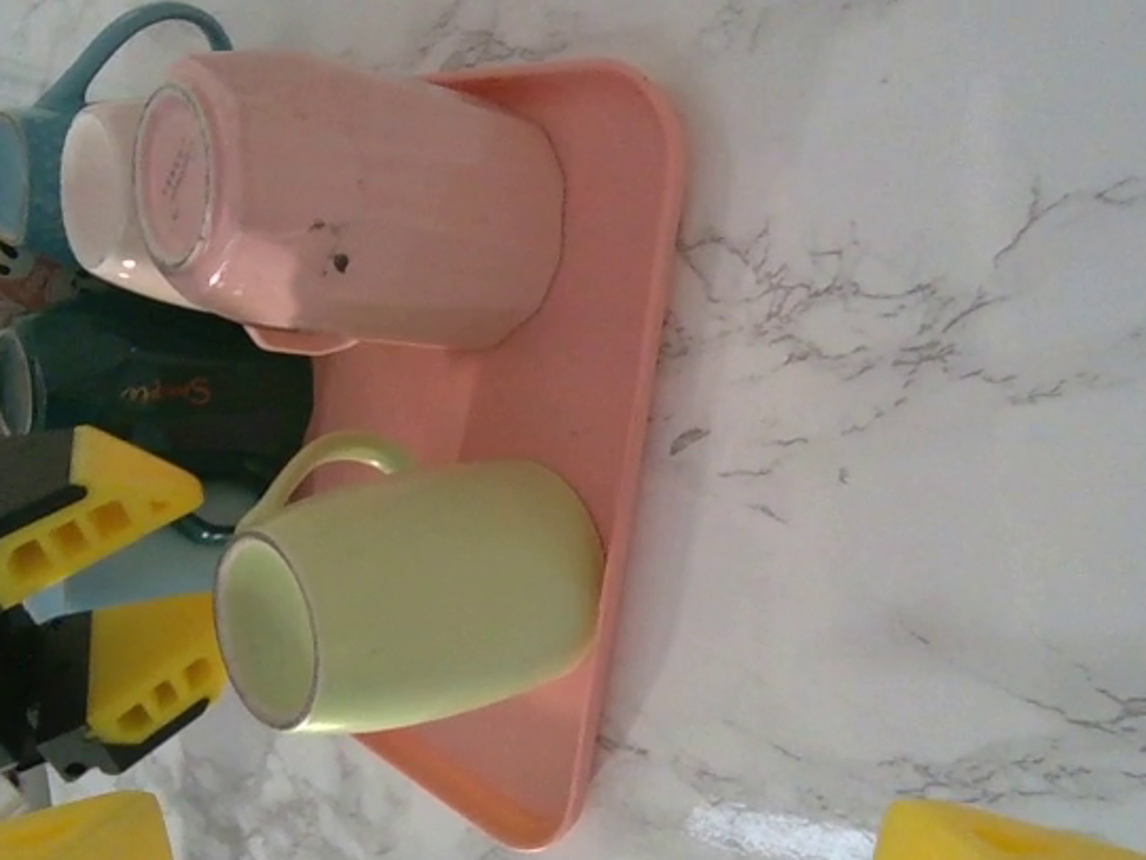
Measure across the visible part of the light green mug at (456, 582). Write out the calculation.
True span ≈ 11.7 cm
Edges: (217, 582), (600, 582)
Span in pixels = 600 - 217 = 383 px
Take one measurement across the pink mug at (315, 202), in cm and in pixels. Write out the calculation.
True span ≈ 12.7 cm
Edges: (136, 202), (562, 202)
Span in pixels = 562 - 136 = 426 px
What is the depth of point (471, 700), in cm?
24.8
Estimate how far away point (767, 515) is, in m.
0.238
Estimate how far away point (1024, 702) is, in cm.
19.9
